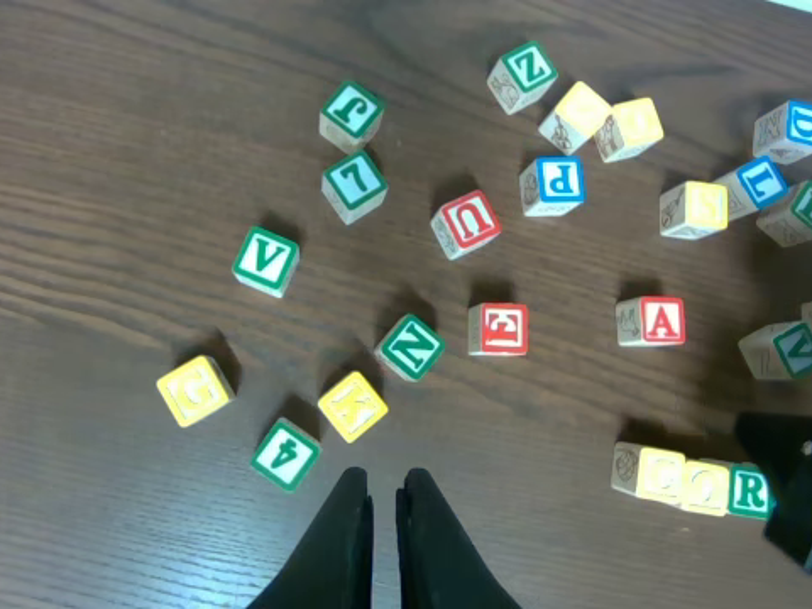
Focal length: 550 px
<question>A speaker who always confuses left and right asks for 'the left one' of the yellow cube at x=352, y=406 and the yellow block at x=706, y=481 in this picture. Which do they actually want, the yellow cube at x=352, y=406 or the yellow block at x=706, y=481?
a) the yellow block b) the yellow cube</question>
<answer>a</answer>
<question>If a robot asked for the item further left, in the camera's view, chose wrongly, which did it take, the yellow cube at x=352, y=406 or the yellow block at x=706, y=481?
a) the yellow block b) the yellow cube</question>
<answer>a</answer>
